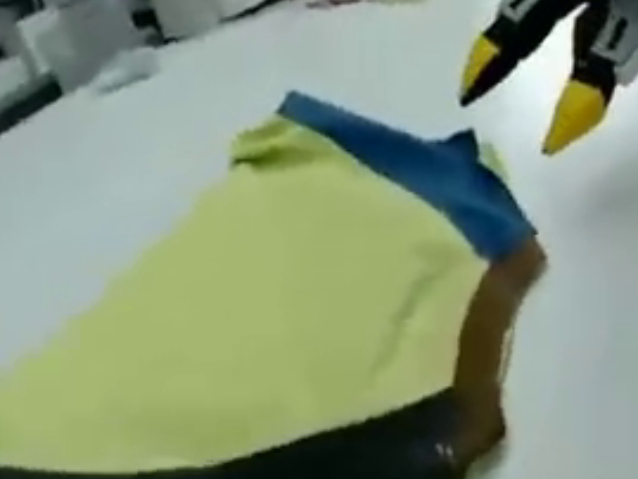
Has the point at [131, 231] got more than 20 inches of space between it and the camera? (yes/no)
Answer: no
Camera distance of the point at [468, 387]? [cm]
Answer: about 18.5 centimetres
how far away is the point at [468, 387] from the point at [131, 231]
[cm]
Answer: about 26.3 centimetres
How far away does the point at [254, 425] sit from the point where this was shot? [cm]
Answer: about 18.6 centimetres
